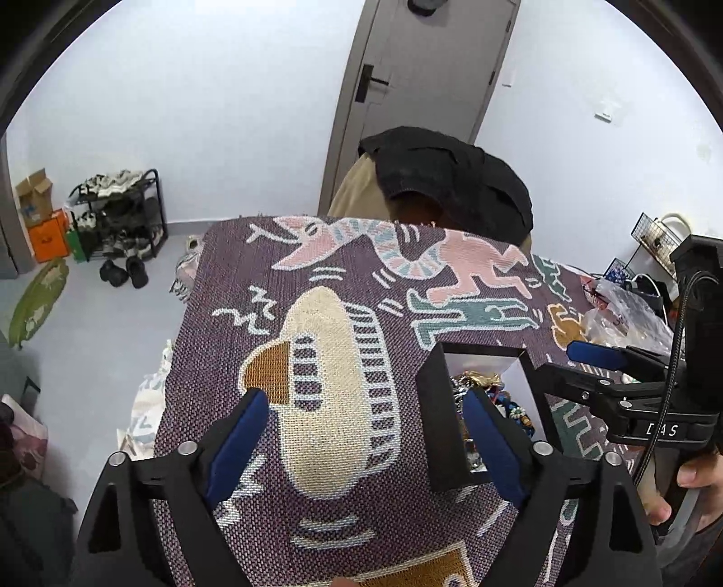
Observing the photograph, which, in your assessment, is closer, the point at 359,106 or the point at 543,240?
the point at 543,240

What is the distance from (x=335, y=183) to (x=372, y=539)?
5.459 ft

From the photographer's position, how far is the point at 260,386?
0.221 metres

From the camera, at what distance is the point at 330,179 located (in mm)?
1493

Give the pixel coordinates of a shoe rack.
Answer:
[119,216]

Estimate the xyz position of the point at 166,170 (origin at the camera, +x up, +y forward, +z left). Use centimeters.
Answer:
(82.8, 113.5, 113.3)

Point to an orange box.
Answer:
(49, 234)

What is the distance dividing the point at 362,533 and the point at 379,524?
1.5cm

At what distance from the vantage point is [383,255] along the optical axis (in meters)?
0.398

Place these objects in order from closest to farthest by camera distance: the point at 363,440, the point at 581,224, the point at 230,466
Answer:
the point at 230,466
the point at 363,440
the point at 581,224

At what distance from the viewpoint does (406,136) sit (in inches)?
21.83

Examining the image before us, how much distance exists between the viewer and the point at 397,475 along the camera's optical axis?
0.634ft

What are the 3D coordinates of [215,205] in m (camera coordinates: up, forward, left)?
(0.659, 1.417, 0.898)

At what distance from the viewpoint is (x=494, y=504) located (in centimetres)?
18.2

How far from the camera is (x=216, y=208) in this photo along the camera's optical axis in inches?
56.52

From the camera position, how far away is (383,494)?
0.591 feet

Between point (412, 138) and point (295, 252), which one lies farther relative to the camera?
point (412, 138)

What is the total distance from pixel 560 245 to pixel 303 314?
117.3 centimetres

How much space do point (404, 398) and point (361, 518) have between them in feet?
0.381
